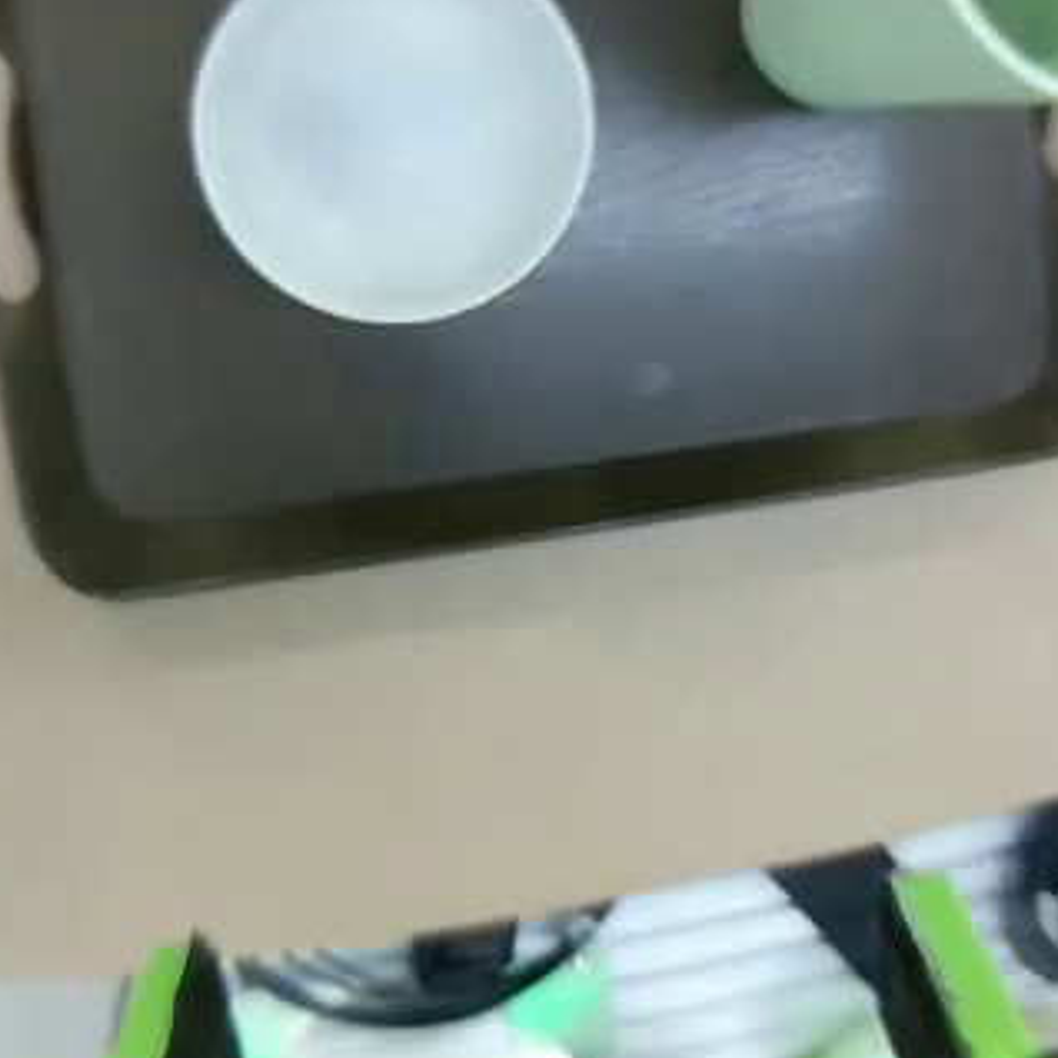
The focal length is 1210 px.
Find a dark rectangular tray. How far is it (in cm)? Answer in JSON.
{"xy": [793, 301], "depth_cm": 43.7}
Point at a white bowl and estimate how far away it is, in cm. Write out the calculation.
Position in the image: (394, 104)
Endpoints: (191, 123), (593, 123)
Apparent size = 593 − 191 = 402 px
True size ≈ 12.8 cm
Distance from the camera = focal length × true size / apparent size = 1210 × 12.8 / 402 = 38.5 cm
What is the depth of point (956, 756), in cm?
51.1
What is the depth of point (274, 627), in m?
0.424
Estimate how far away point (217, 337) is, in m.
0.395
